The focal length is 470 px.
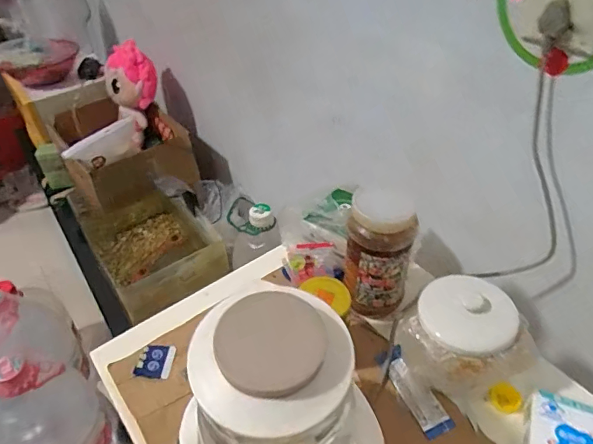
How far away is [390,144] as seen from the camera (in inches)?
46.45

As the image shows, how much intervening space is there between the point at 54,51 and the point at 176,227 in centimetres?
79.0

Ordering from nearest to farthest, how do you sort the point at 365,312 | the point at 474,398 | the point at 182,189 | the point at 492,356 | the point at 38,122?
the point at 492,356, the point at 474,398, the point at 365,312, the point at 182,189, the point at 38,122

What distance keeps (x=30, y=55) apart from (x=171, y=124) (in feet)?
1.827

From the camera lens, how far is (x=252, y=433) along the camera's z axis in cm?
28.8

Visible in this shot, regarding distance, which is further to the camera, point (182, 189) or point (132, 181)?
point (132, 181)

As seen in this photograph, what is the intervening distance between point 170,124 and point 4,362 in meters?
0.806

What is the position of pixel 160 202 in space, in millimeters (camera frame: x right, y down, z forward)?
(-367, -53, 1261)

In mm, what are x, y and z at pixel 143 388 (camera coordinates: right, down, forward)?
(-174, 190, 533)

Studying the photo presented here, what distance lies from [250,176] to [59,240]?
3.741 ft

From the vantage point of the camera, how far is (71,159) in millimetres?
1187

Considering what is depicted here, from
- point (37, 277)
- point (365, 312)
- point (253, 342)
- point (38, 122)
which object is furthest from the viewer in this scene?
point (37, 277)

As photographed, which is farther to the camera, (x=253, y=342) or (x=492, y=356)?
(x=492, y=356)

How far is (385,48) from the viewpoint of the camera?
100.7 centimetres

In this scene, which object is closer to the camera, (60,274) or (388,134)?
(388,134)

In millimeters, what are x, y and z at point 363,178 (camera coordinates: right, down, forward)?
(181, -117, 1256)

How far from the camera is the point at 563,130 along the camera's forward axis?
1.846 ft

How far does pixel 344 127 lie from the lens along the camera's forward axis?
1.180 metres

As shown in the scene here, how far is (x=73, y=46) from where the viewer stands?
4.976 feet

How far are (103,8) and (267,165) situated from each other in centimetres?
76.1

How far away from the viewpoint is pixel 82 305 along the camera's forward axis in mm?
2031

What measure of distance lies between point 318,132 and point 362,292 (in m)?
0.726

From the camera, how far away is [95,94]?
1414mm
